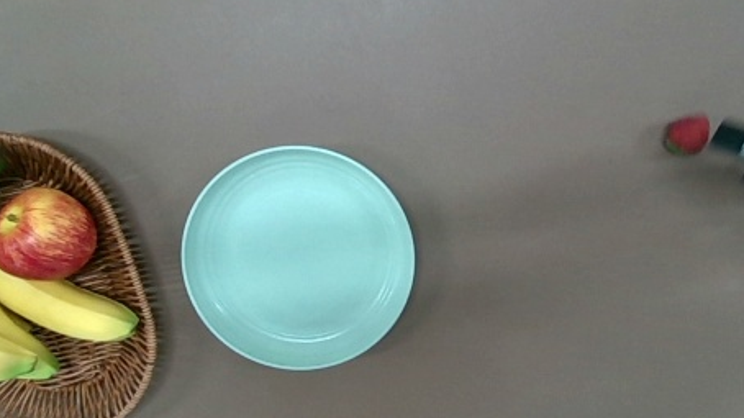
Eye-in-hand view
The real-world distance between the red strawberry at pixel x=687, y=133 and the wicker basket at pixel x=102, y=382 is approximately 55.2 centimeters.
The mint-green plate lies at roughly 55.8 centimeters from the camera.
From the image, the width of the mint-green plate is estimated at 19.7 centimeters.
